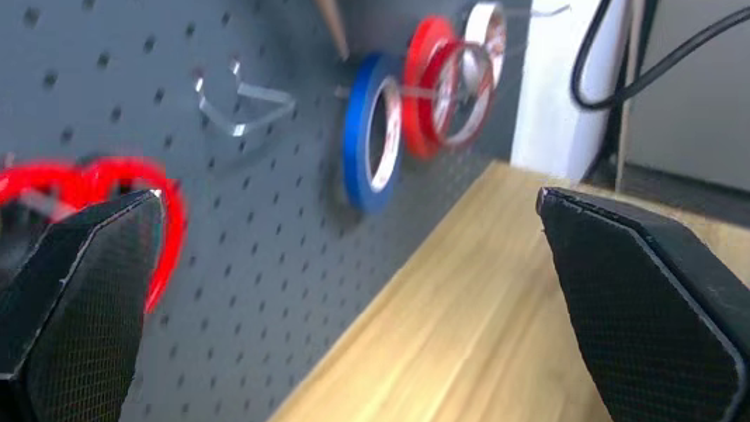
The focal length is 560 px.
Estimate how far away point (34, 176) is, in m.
0.189
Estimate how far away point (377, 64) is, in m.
0.363
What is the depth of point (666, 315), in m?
0.068
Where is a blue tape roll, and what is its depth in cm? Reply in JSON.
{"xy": [367, 187], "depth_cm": 37.6}
